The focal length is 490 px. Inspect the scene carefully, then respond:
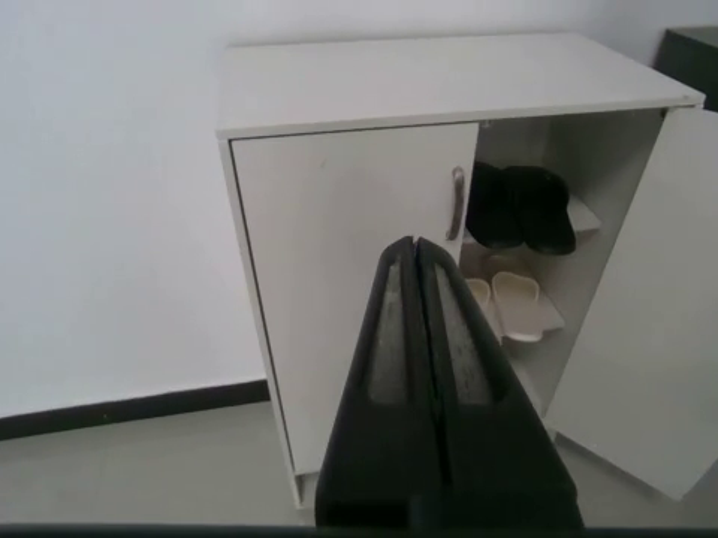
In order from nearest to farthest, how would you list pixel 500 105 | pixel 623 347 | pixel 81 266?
pixel 500 105, pixel 623 347, pixel 81 266

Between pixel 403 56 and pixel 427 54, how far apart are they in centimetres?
3.0

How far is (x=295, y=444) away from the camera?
28.40 inches

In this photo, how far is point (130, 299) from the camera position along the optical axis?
84.6cm

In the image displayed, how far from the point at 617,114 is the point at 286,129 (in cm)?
42.4

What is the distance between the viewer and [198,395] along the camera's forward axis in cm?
101.8

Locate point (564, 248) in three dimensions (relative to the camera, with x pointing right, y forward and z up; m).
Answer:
(0.258, 0.611, 0.025)

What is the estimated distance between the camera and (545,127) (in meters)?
0.774

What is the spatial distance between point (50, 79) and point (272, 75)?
1.004 ft

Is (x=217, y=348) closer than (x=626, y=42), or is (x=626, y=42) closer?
(x=626, y=42)

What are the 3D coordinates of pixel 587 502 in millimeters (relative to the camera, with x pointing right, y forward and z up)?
(425, 896, -436)

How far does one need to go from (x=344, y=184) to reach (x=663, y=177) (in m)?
0.359

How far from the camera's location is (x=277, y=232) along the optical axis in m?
0.479

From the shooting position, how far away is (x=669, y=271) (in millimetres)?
586

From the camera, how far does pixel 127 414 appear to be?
1.015m

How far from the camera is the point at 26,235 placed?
2.428 feet

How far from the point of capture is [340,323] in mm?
580

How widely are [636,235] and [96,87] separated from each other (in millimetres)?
696

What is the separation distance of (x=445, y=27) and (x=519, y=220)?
278mm

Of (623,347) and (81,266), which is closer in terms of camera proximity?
(623,347)

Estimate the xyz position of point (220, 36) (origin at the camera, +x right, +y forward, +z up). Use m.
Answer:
(-0.172, 0.622, 0.290)

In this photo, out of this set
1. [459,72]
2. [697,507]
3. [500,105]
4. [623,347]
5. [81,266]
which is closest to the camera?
[500,105]

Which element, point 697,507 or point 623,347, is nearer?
point 623,347
